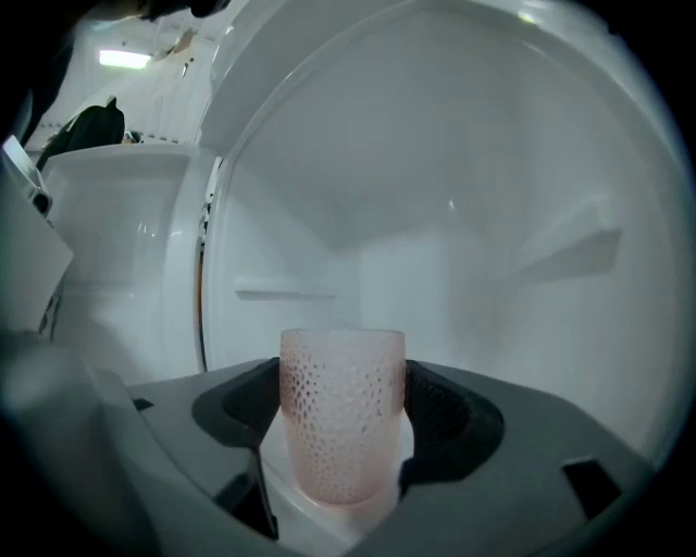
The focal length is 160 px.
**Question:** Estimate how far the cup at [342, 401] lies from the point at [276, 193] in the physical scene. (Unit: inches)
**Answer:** 8.4

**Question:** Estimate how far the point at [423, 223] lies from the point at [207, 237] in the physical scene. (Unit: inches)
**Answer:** 8.4

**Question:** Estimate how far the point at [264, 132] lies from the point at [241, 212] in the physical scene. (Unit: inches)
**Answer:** 3.4

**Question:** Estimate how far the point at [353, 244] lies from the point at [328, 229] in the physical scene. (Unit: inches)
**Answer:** 1.8

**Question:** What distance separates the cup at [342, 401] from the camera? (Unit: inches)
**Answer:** 2.4

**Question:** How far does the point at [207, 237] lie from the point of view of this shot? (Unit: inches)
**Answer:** 4.8

